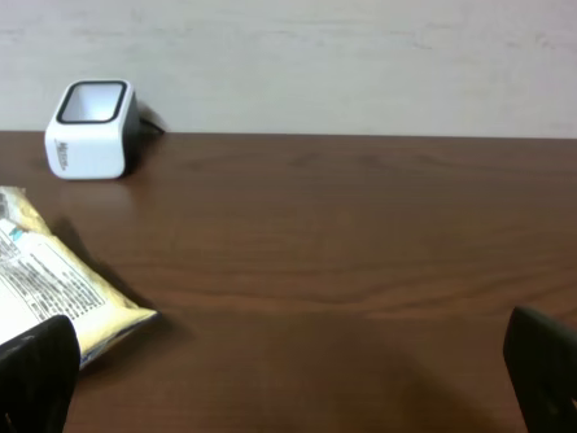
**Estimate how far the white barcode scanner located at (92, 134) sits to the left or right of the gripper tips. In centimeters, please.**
I'd say 21.5 cm to the left.

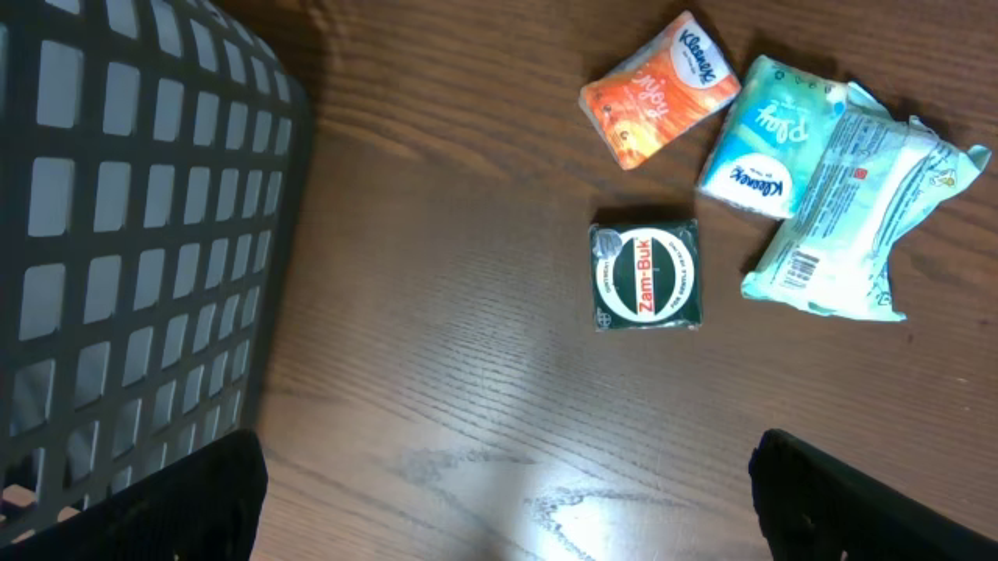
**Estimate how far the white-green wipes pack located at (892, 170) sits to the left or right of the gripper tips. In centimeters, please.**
I'd say 19.6 cm to the right.

